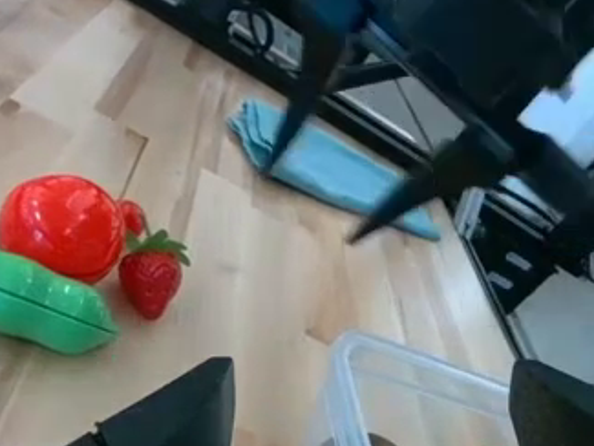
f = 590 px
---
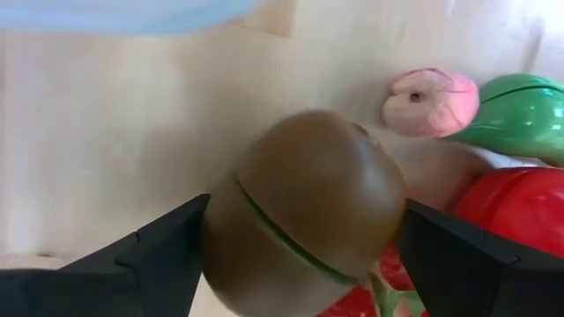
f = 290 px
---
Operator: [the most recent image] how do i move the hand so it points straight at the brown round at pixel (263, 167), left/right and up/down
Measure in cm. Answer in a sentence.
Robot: Jog 1.6 centimetres left and 2.6 centimetres up.
